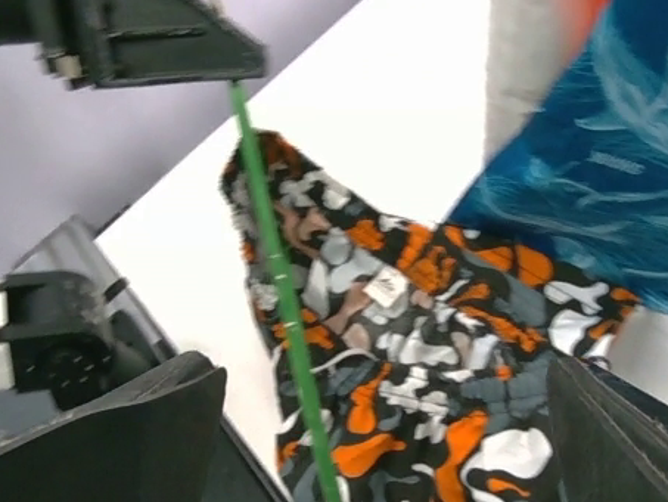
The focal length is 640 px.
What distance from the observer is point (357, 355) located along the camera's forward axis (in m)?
0.431

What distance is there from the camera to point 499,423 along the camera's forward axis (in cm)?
34.3

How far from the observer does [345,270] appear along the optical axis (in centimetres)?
44.8

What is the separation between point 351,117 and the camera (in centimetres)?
66.7

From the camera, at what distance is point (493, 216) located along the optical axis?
37.9cm

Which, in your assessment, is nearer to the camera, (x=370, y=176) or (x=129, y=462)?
(x=129, y=462)

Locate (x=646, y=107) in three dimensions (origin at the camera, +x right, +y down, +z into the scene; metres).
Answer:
(0.126, -0.058, 0.248)

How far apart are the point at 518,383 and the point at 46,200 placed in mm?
592

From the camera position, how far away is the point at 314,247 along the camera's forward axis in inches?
18.07

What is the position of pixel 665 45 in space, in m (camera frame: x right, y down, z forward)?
(0.119, -0.074, 0.222)

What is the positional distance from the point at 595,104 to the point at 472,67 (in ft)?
1.289

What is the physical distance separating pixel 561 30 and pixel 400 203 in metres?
0.293

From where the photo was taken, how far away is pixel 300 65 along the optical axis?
0.757 metres

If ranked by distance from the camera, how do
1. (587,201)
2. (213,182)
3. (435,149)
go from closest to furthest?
(587,201) < (435,149) < (213,182)

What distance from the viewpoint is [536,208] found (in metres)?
0.348

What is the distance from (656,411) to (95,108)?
0.723m

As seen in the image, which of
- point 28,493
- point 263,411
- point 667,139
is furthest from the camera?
point 263,411

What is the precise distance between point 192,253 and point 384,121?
0.233 meters

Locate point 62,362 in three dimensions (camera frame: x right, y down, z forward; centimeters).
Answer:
(-18.9, 7.9, 46.1)

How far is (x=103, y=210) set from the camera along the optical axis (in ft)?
2.592

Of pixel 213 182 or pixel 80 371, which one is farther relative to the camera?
pixel 213 182

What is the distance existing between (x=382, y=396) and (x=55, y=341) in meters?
0.233

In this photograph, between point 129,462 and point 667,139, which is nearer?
point 129,462
